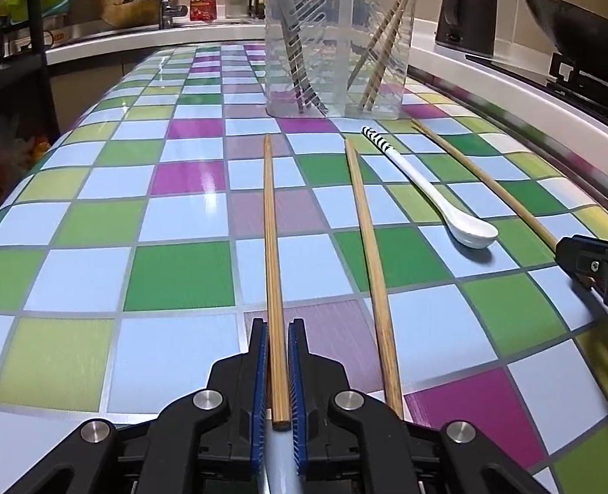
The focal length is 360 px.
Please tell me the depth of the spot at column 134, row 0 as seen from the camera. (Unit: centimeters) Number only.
95.2
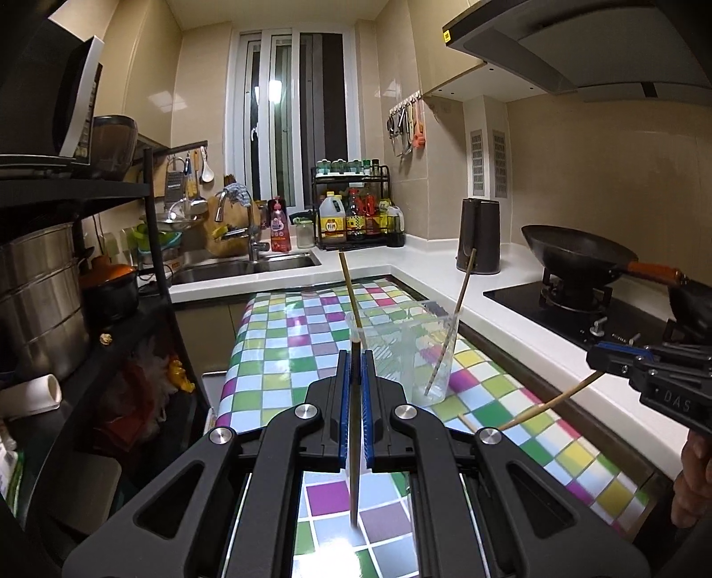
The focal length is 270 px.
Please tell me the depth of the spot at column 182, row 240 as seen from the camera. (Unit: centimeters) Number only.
121.1
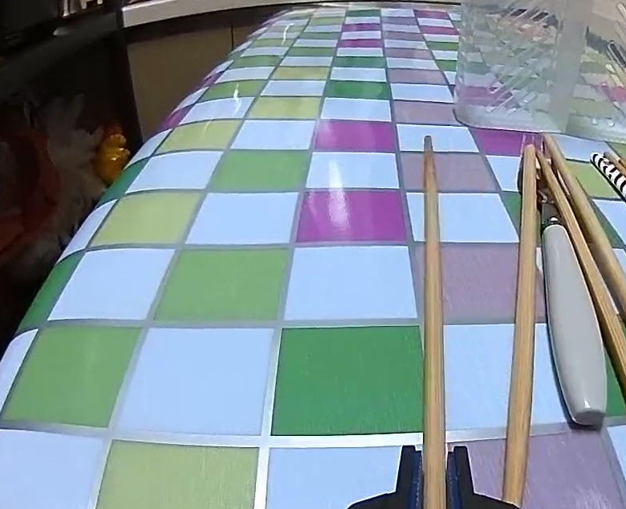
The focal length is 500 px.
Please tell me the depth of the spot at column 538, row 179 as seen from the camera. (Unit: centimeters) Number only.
23.6
